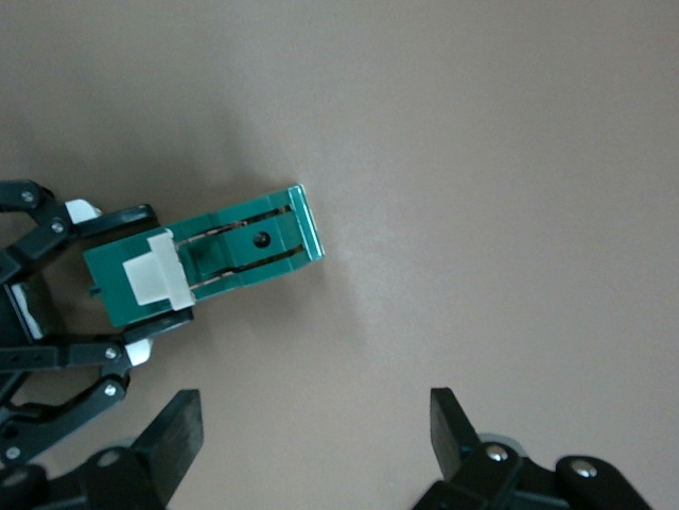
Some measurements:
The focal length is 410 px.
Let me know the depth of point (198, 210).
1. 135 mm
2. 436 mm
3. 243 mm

3

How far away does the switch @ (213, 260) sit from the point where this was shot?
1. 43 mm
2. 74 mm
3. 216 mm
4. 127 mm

3

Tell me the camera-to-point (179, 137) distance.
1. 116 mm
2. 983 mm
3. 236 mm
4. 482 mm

3

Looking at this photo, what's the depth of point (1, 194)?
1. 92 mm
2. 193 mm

2

